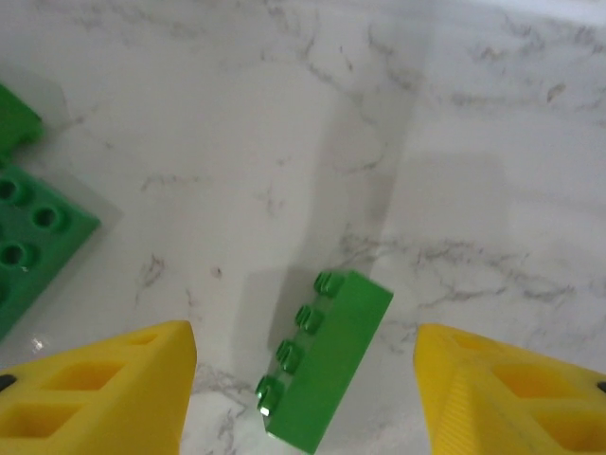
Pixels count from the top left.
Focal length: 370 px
Turn the picture a quarter turn clockwise: would the green square plastic brick at (301, 393) be below or above the green lego at (20, 122)?
below
If the green lego at (20, 122) tows the green square plastic brick at (301, 393) behind it, which way is the pair heading in the image, left or right?
left
